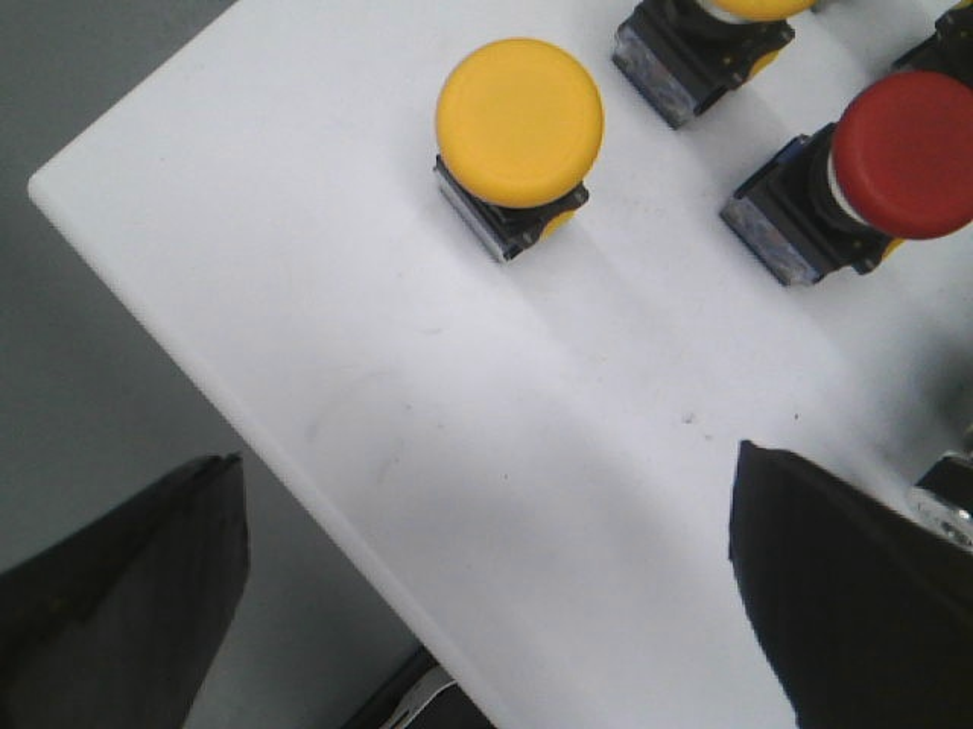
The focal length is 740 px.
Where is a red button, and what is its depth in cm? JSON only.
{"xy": [903, 135], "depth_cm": 16.9}
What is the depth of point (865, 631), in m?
0.080
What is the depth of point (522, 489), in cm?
23.4
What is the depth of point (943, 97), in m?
0.170
